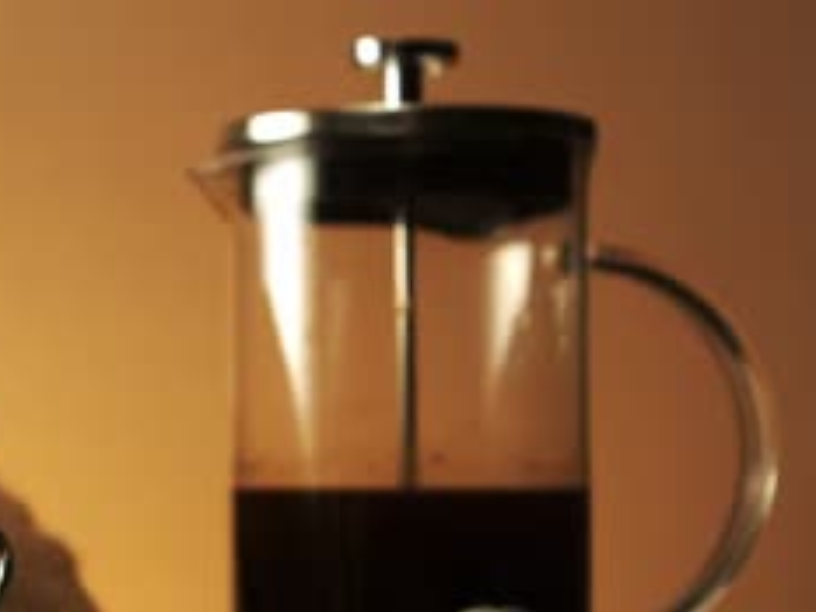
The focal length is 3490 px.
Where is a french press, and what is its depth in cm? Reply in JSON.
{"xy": [436, 410], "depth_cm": 96.2}
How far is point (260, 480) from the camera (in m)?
0.973
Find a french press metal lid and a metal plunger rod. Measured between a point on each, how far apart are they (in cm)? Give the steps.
French press metal lid: pixel (418, 152), depth ~ 95.2 cm
Metal plunger rod: pixel (404, 285), depth ~ 96.3 cm
Offset across the image ~ 3.6 cm
Depth offset = 96.3 - 95.2 = 1.1 cm
Straight-line distance = sqrt(offset across the image**2 + depth offset**2) = sqrt(3.6**2 + 1.1**2) = 3.8 cm
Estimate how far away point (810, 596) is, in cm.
117.6
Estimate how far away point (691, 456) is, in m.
1.190
